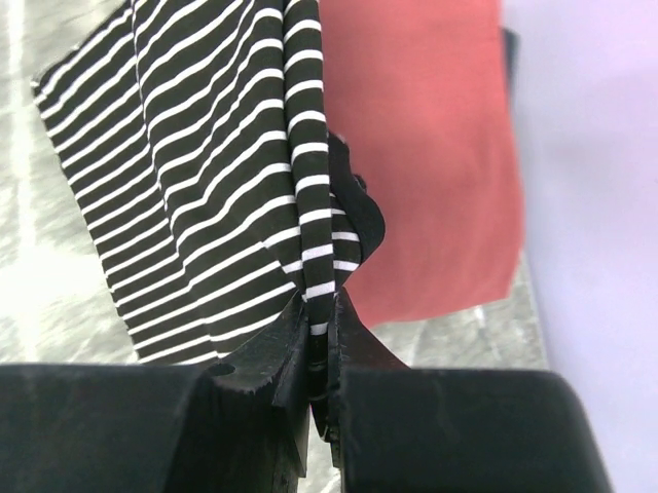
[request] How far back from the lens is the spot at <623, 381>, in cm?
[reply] 33.9 cm
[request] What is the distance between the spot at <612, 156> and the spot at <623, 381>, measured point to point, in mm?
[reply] 190 mm
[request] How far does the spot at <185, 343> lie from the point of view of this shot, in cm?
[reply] 21.9 cm
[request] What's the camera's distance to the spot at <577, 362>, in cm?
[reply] 37.7 cm
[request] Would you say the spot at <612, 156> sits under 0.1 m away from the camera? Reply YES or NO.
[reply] NO
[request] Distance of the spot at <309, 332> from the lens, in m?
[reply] 0.105 m
